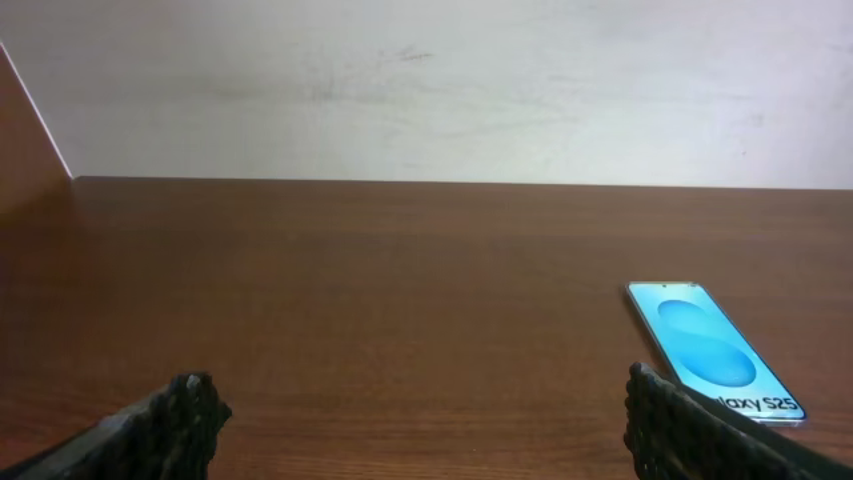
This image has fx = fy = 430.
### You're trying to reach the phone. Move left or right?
right

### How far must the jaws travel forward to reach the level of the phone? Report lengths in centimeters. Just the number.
17.2

